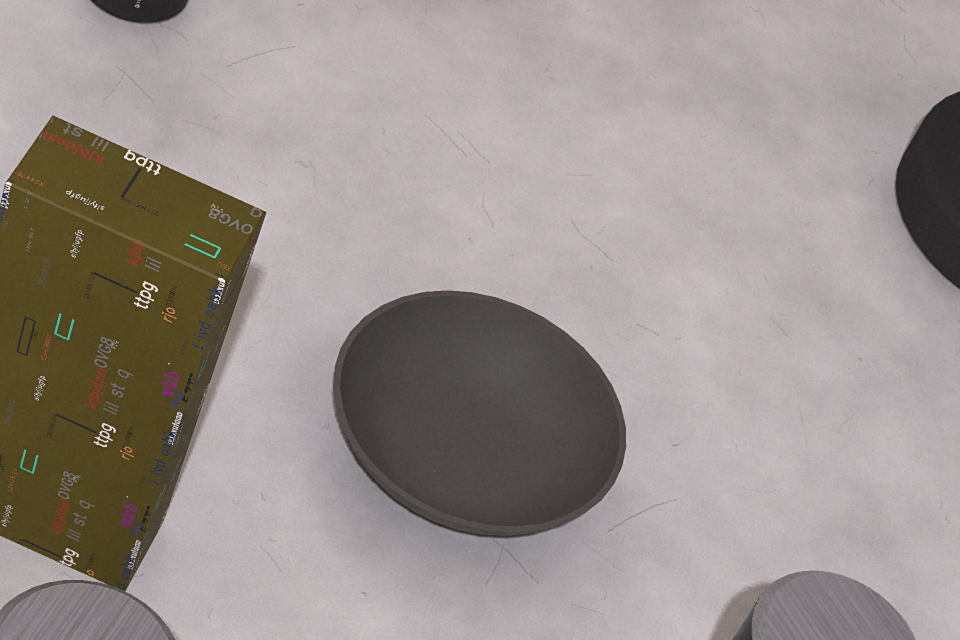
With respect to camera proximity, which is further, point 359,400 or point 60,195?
point 359,400

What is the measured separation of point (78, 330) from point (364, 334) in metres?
0.201

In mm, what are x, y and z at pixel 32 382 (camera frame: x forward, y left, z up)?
(939, 162, -23)

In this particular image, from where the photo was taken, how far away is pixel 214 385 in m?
1.087

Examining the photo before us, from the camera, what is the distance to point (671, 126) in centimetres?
127.7

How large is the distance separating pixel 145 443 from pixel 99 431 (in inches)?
0.71

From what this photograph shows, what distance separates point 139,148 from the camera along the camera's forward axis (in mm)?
1163

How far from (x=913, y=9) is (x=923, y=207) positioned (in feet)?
0.585

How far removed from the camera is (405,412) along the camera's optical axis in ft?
3.616

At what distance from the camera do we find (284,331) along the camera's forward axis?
1118 mm

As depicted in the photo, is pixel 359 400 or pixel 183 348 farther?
pixel 359 400

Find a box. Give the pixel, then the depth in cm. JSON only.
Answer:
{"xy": [107, 341], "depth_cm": 91.1}

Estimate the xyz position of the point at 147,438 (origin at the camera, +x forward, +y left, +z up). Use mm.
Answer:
(940, 121, -43)

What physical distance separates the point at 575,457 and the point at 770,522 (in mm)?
94

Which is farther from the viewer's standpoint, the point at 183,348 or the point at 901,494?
the point at 901,494

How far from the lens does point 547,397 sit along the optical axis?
1119 mm

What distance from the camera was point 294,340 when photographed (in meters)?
1.116

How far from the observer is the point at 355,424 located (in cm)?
107.3
